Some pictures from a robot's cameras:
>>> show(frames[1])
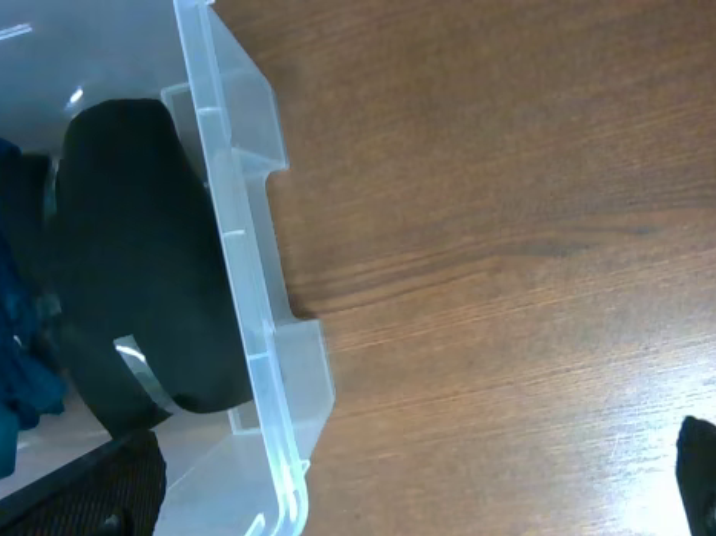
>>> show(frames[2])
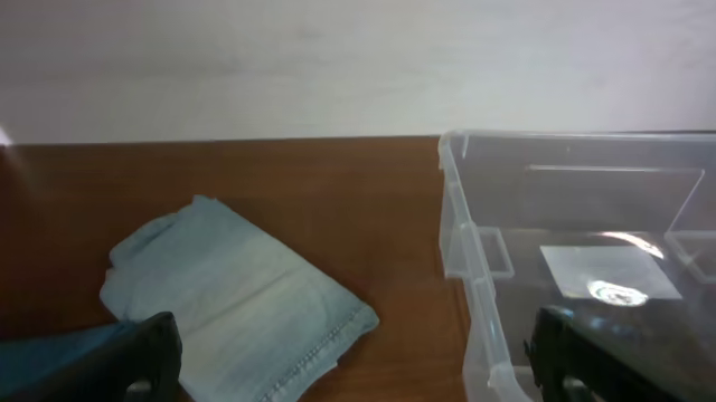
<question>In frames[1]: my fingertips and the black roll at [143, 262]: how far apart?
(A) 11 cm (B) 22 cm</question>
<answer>B</answer>
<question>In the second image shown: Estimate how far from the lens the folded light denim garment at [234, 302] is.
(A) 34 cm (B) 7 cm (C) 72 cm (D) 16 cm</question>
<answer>A</answer>
